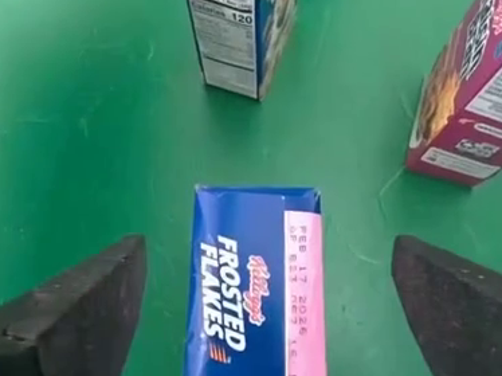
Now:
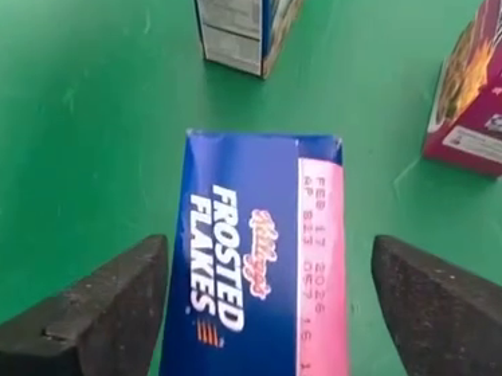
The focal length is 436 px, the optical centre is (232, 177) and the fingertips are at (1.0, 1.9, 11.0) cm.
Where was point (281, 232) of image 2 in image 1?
[272, 273]
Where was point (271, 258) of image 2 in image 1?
[264, 293]
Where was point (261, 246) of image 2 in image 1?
[256, 284]
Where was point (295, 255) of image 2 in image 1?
[283, 291]
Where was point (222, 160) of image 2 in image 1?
[224, 214]
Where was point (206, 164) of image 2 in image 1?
[211, 217]
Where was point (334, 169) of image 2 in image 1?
[314, 218]
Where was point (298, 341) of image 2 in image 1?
[286, 357]
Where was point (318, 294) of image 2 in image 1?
[302, 320]
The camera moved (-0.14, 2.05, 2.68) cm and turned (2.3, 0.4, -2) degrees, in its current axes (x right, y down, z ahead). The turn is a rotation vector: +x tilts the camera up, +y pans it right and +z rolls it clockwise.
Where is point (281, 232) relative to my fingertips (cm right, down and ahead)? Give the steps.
Same point in image 1: (272, 273)
Lens distortion: small
With the camera's turn undone = (272, 273) rotated by (-2.3, -0.4, 2) degrees = (266, 293)
Shift in y = 293 - 232 = 61 px
Pixels from centre = 293 - 177 = 116 px
Depth = (focal length * move down - pixels from centre * move ahead) / shift = (436 * 2.05 - 116 * 2.68) / 61 = (893.8 - 310.88) / 61 = 582.92 / 61 = 9.6 cm
Right of the camera = (x - centre x) * depth / focal length = (281 - 232) * 9.6 / 436 = 1.1 cm
Down from the camera = (y - centre y) * depth / focal length = (232 - 177) * 9.6 / 436 = 1.2 cm
From the fingertips = (right, down, depth) - fingertips = (1.1, 1.2, 9.6) - (1.0, 1.9, 11.0) = (0.1, -0.7, -1.4) cm
Between the fingers? maybe
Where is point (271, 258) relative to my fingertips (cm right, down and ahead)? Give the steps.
Same point in image 1: (264, 293)
Lens distortion: small
With the camera's turn undone = (264, 293) rotated by (-2.3, -0.4, 2) degrees = (257, 313)
Shift in y = 313 - 258 = 55 px
Pixels from centre = 313 - 177 = 136 px
Depth = (focal length * move down - pixels from centre * move ahead) / shift = (436 * 2.05 - 136 * 2.68) / 55 = (893.8 - 364.48) / 55 = 529.32 / 55 = 9.6 cm
Right of the camera = (x - centre x) * depth / focal length = (271 - 232) * 9.6 / 436 = 0.9 cm
Down from the camera = (y - centre y) * depth / focal length = (258 - 177) * 9.6 / 436 = 1.8 cm
From the fingertips = (right, down, depth) - fingertips = (0.9, 1.8, 9.6) - (1.0, 1.9, 11.0) = (-0.1, -0.1, -1.4) cm
Between the fingers? yes
